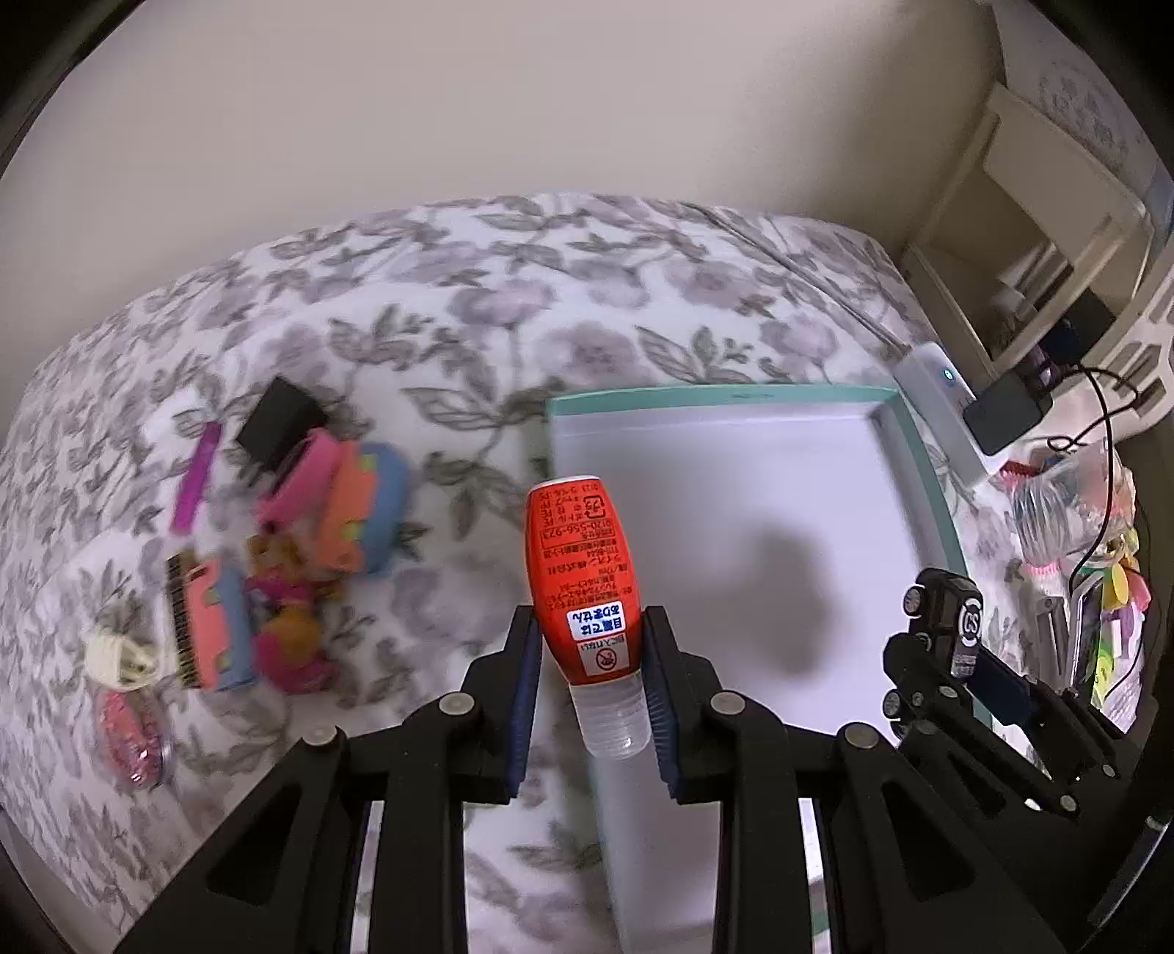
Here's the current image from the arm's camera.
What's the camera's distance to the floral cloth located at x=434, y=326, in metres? 0.271 m
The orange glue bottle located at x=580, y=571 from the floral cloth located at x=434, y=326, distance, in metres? 0.233 m
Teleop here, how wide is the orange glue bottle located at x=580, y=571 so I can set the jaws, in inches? 1.0 in
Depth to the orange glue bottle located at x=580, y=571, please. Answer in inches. 4.3 in
